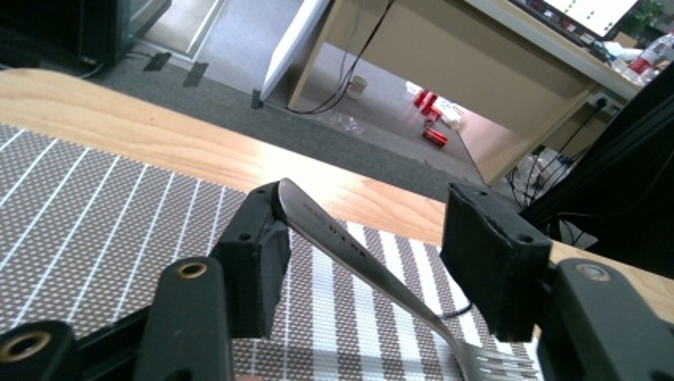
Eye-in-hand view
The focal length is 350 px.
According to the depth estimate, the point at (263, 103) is 5 feet from the camera.
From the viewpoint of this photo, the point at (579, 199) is 4 feet away.
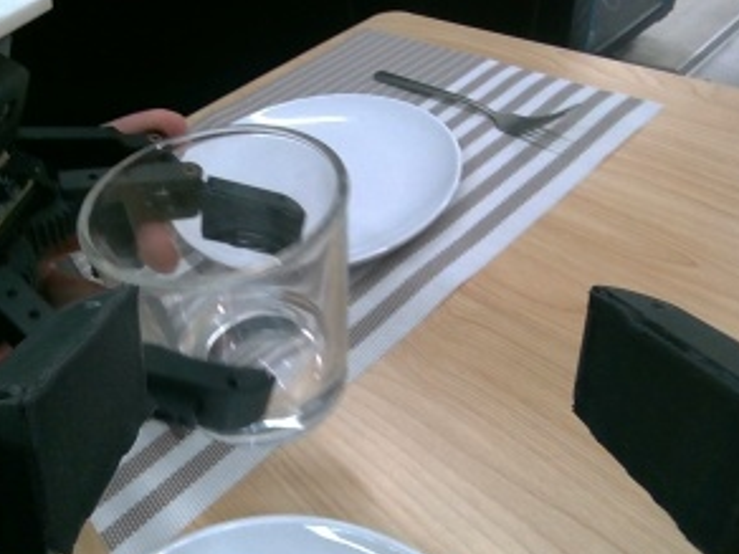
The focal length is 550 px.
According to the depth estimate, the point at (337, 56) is 2 feet from the camera.
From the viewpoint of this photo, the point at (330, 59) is 2 feet away.
